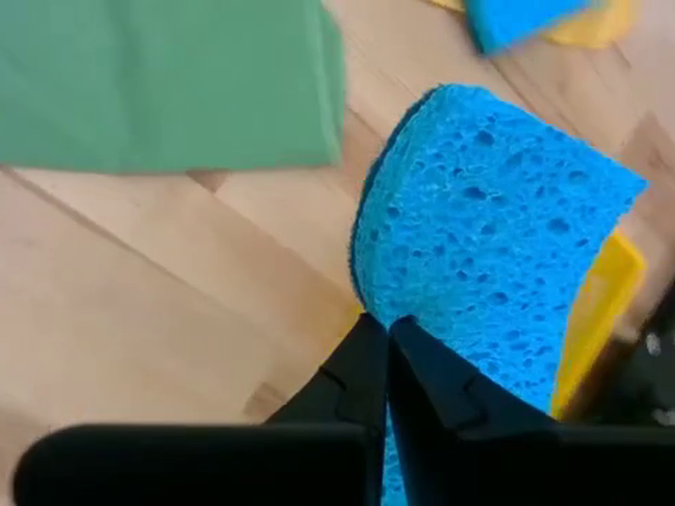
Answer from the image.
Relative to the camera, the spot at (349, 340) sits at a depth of 0.089m.
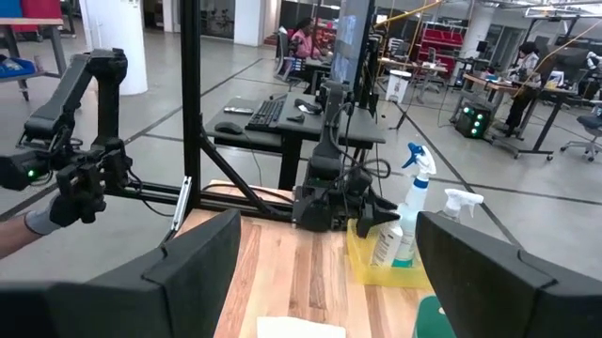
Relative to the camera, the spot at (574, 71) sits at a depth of 4.163m.
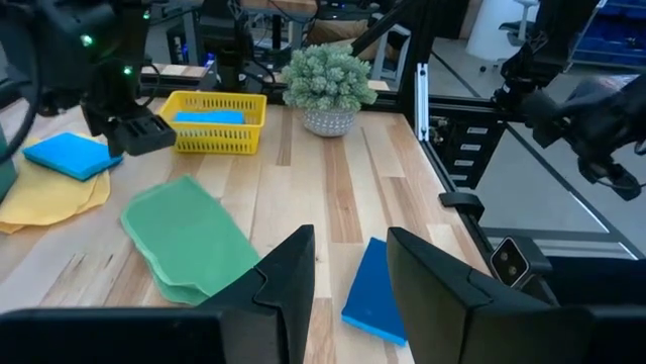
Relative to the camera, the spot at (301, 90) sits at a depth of 0.514m.
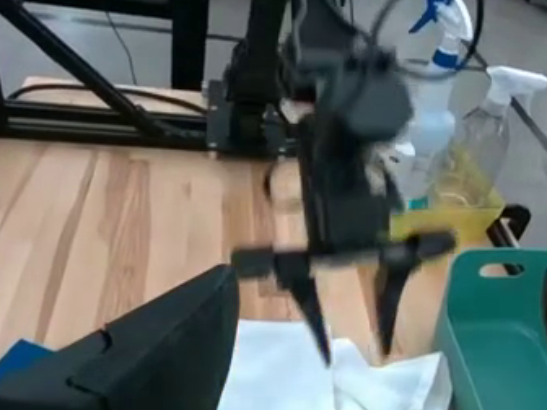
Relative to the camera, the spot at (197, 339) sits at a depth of 0.087m.
